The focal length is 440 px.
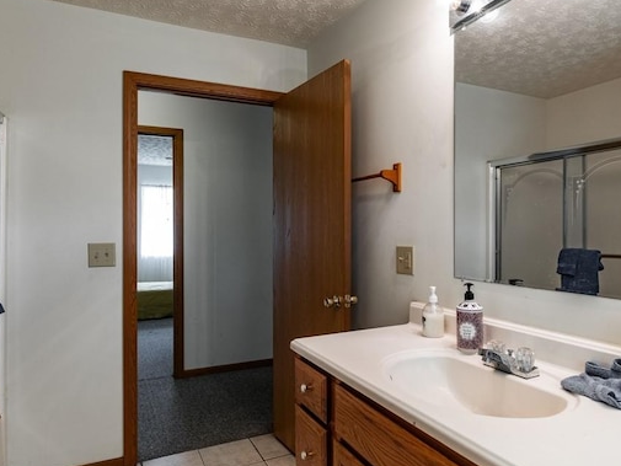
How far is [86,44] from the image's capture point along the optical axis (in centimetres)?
222

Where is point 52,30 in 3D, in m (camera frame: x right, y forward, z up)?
(-1.23, 2.17, 0.97)

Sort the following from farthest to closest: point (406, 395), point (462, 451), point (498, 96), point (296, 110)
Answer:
1. point (296, 110)
2. point (498, 96)
3. point (406, 395)
4. point (462, 451)

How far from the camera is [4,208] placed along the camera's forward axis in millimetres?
2073

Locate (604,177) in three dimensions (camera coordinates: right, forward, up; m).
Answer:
(0.73, 1.04, 0.14)

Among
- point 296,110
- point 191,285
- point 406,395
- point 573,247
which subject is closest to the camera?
point 406,395

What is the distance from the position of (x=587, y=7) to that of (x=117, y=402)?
2.52 metres

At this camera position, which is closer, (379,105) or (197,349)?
(379,105)

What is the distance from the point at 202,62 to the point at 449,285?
5.94ft

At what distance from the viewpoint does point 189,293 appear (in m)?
3.64

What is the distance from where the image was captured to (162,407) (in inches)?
118

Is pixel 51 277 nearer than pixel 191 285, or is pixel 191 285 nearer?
pixel 51 277

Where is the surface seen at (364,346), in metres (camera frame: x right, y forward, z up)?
(0.17, 1.34, -0.35)

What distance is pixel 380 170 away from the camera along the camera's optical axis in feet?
6.46

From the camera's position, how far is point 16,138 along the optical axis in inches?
83.4

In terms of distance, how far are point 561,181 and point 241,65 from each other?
1934 mm

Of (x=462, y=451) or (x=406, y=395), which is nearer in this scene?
(x=462, y=451)

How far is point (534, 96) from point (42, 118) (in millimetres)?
2141

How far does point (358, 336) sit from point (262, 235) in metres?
2.51

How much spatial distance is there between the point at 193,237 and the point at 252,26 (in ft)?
6.11

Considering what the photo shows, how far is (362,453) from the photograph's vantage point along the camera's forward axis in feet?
3.51

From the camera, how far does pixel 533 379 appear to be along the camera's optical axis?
1042 millimetres

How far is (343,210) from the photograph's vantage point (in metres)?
1.90
